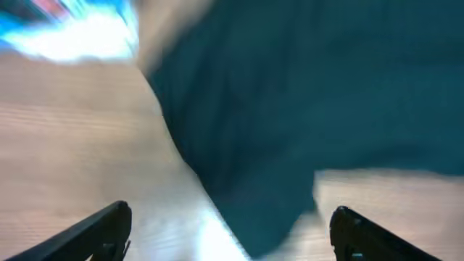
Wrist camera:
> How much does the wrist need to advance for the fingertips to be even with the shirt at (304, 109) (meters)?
0.272
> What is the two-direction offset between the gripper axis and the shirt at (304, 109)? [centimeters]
11.2 to the right / 5.8 down
